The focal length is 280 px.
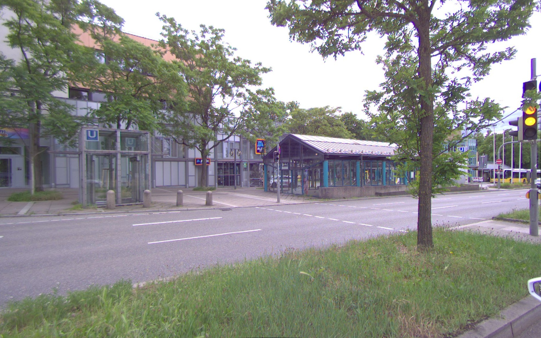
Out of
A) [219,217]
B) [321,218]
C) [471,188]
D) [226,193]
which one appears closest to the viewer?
[321,218]

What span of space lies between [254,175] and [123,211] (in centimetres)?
2761

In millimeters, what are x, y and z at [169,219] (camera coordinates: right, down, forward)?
(-3524, 1591, 9467)

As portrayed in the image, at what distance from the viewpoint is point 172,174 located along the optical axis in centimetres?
2867

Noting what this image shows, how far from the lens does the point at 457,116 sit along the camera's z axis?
482cm

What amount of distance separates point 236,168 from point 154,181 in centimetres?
934

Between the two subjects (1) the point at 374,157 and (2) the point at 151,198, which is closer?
(2) the point at 151,198

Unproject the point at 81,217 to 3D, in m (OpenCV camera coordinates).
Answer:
(-7.05, 1.63, 10.22)

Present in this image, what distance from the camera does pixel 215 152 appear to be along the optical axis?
31422mm

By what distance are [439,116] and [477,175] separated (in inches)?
2568

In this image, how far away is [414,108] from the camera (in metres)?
4.86

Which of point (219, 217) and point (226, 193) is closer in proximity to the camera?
point (219, 217)

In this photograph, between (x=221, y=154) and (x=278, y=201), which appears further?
(x=221, y=154)

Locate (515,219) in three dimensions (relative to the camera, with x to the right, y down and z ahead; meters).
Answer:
(7.63, 1.47, 8.69)

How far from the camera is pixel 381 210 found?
451 inches

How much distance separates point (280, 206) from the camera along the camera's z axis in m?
13.5

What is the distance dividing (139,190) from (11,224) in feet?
18.7

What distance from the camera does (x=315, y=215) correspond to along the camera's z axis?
32.8 feet

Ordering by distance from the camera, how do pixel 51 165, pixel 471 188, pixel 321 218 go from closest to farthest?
pixel 321 218
pixel 51 165
pixel 471 188

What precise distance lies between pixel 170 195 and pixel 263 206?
23.2ft

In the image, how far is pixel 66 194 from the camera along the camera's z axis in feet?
55.9

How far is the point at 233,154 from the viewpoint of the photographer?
90.8 ft

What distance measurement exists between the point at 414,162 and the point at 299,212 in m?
7.04
